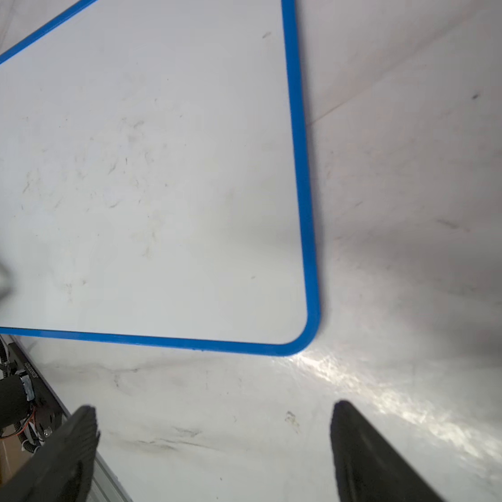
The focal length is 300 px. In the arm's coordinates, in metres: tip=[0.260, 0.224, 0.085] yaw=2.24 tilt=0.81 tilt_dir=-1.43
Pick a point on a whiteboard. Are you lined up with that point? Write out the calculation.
Whiteboard: at (133, 122)
Where the gripper would land if lowered vertically: (312, 356)
Gap right in the picture ≈ -0.144 m
Gap up in the picture ≈ 0.136 m
Picture right, in the arm's axes = (cos(yaw), sin(yaw)) = (cos(2.24), sin(2.24)) = (-0.620, 0.784)
Picture up, in the arm's axes = (-sin(yaw), cos(yaw)) = (-0.784, -0.620)
Move = gap right × picture right + gap up × picture up = -0.144 × (-0.620, 0.784) + 0.136 × (-0.784, -0.620) = (-0.017, -0.197) m
Goal = tip + move = (0.260, 0.224) + (-0.017, -0.197) = (0.243, 0.027) m
Distance to move = √((-0.017)² + (-0.197)²) = 0.198 m
Lined up (within 0.02 m)? 0.198 ≥ 0.02, so no
